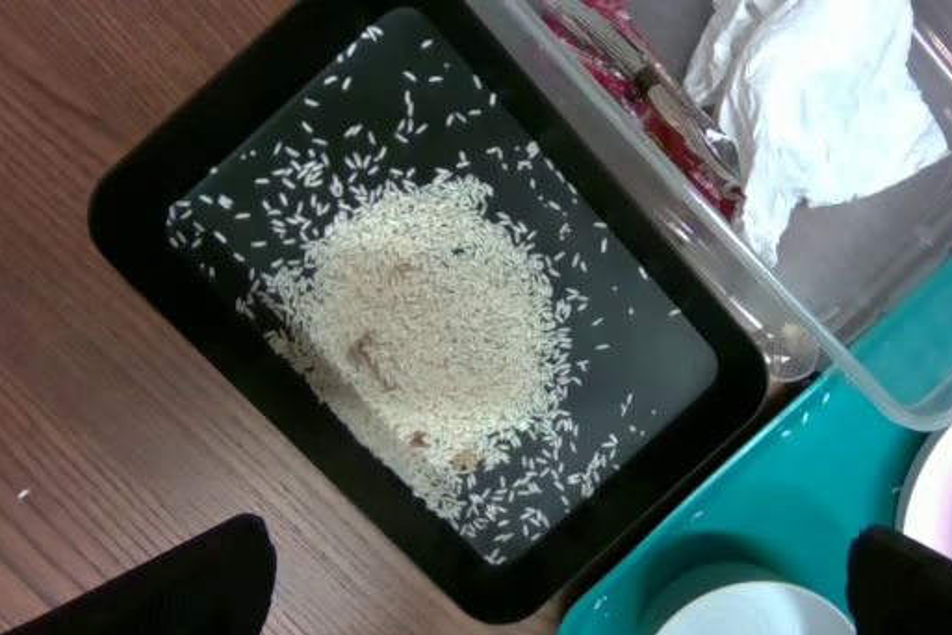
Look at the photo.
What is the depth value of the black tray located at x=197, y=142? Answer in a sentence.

Its depth is about 27.5 cm.

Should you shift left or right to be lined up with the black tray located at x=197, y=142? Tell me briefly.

Hmm, left.

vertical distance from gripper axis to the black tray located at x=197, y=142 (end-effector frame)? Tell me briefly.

3.2 cm up in the tool frame.

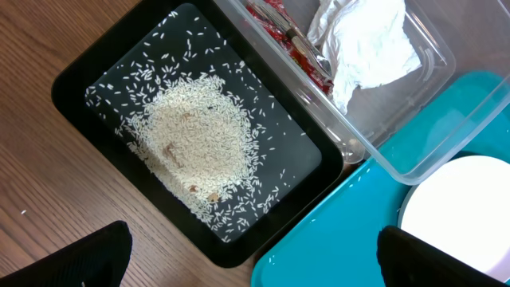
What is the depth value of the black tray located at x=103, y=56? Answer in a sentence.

Its depth is about 27.2 cm.

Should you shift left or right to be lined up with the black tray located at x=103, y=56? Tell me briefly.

Hmm, left.

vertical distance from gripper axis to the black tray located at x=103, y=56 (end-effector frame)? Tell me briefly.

3.6 cm up in the tool frame.

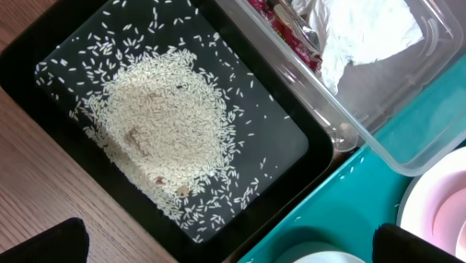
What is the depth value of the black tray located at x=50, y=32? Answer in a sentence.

Its depth is about 27.5 cm.

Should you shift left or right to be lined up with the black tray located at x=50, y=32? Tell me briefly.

Hmm, left.

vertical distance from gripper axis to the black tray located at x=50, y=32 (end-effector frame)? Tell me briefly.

3.2 cm up in the tool frame.

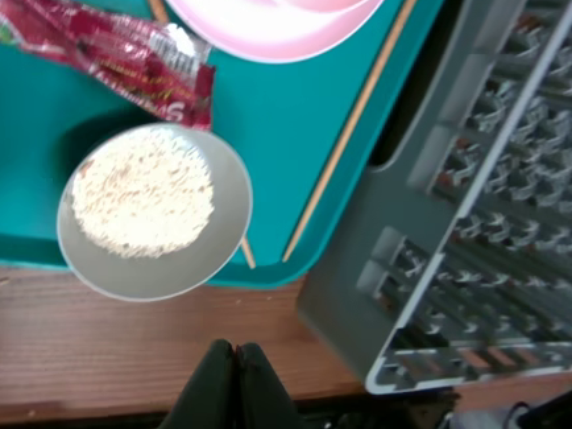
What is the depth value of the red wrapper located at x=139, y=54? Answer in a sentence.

Its depth is about 24.2 cm.

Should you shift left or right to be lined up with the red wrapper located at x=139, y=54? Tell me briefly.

Hmm, left.

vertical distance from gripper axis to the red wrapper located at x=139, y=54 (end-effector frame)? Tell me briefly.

4.4 cm up in the tool frame.

